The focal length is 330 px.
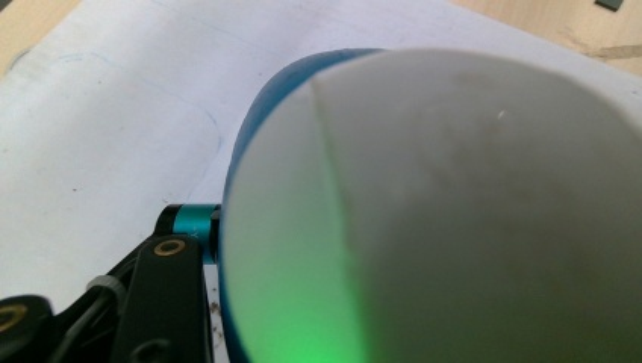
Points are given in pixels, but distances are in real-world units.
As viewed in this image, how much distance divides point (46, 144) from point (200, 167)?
128mm

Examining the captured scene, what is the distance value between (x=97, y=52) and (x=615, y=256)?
1.292 feet

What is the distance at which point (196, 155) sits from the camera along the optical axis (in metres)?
0.248

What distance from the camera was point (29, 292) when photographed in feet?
0.718

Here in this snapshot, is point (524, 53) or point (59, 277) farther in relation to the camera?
point (524, 53)

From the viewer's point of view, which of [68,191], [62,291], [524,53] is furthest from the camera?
[524,53]

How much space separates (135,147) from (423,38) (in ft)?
0.818

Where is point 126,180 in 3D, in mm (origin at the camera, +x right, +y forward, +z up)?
(-144, 243, 0)

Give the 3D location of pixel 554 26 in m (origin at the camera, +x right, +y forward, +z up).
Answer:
(0.218, 0.301, 0.143)

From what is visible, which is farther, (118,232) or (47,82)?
(47,82)

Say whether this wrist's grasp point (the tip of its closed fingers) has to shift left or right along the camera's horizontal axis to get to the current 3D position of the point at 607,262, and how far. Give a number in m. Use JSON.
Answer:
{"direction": "right", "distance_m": 0.137}

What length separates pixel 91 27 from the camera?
291 mm

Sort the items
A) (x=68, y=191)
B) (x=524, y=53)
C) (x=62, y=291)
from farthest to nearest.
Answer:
(x=524, y=53) > (x=68, y=191) > (x=62, y=291)

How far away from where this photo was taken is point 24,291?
0.219m

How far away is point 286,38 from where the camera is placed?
0.280 metres

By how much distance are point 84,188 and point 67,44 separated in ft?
0.462

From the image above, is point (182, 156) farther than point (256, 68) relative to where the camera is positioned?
No

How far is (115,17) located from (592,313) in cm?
40.0

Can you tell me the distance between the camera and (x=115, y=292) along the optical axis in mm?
73

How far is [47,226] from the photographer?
234 mm

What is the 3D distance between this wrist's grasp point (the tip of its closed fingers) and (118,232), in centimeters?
19.5

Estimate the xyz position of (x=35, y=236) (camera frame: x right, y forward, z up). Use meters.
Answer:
(-0.202, 0.231, -0.040)

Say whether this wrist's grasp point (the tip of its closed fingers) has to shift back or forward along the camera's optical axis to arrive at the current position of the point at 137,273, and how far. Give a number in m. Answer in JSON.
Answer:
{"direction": "back", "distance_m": 0.043}

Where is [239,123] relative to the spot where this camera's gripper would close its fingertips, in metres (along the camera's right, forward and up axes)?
(-0.072, 0.142, 0.051)

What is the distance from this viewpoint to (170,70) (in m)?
0.274

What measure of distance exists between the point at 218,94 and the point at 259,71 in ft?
0.125

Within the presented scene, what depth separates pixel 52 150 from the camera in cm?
25.3
